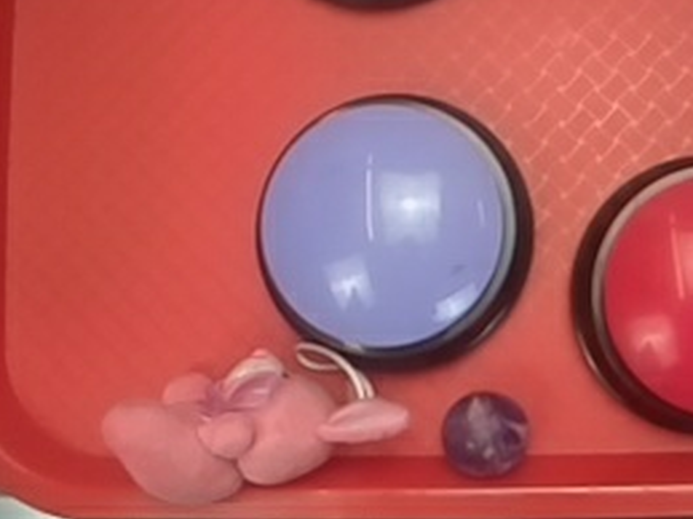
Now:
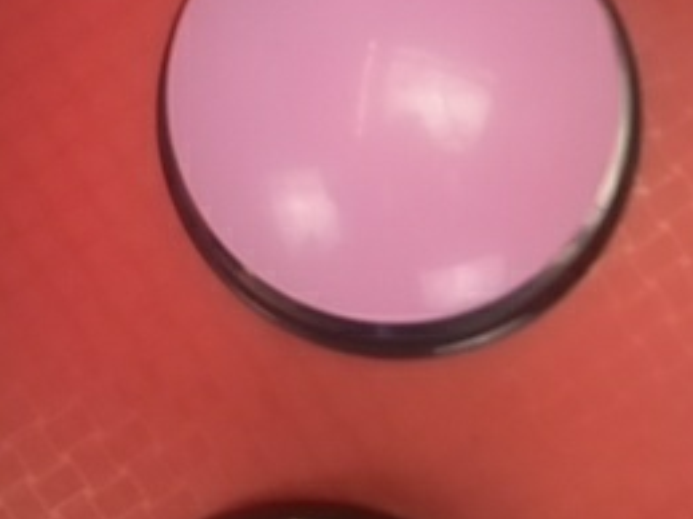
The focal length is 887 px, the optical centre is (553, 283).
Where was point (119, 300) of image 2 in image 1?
[245, 22]
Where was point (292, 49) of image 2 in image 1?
out of view
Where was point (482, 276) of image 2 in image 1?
out of view
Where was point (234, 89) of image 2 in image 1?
out of view
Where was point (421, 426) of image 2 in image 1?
[428, 52]
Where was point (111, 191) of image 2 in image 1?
out of view
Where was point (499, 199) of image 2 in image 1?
out of view
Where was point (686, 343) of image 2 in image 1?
out of view
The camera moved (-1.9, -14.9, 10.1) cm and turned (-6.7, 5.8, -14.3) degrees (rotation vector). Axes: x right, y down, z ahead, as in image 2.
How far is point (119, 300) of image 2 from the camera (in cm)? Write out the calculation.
Match in image 1: (245, 22)
Lens distortion: too large to triangulate
Estimated depth ≈ 16.6 cm
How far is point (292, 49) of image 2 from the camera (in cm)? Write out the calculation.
Match in image 1: out of view, so can't triangulate
Estimated depth ≈ 13.3 cm
